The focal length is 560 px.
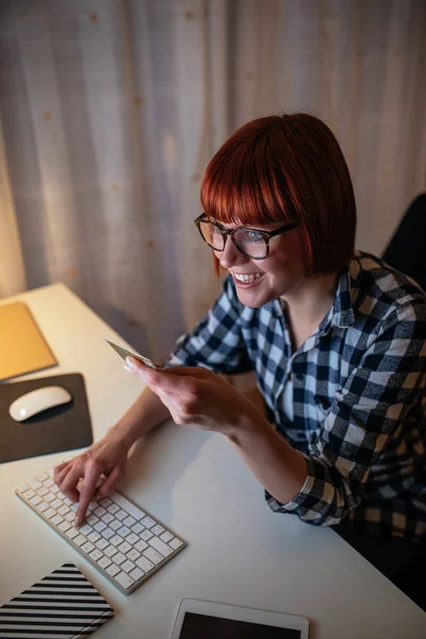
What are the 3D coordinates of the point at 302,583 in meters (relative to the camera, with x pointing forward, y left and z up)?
(0.70, -0.11, -0.33)

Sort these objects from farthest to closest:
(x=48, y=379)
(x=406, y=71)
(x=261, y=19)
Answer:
1. (x=406, y=71)
2. (x=261, y=19)
3. (x=48, y=379)

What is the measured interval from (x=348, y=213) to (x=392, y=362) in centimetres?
24

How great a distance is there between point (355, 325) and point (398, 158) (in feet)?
4.30

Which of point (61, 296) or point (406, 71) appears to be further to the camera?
point (406, 71)

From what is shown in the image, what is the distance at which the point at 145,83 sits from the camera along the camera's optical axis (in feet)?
4.81

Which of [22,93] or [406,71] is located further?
[406,71]

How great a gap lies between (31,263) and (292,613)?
113 centimetres

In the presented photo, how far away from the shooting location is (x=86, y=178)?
1.48 meters

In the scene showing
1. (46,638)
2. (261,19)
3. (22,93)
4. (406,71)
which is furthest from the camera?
(406,71)

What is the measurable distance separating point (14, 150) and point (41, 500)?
34.9 inches

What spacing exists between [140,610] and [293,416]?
460 millimetres

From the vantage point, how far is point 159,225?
164cm

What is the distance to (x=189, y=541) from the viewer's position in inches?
30.0

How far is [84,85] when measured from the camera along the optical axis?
4.53 feet

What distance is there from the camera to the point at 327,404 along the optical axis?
97cm

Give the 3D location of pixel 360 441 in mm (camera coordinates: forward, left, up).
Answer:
(815, -215, -178)

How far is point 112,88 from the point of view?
1.41 m

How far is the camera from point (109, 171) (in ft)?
4.91

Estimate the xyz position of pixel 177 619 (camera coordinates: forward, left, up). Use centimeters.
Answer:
(66, 4, -35)

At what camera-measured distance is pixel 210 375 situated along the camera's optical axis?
2.54 ft

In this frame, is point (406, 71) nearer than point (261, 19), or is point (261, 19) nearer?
point (261, 19)

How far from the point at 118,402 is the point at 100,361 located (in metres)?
0.15
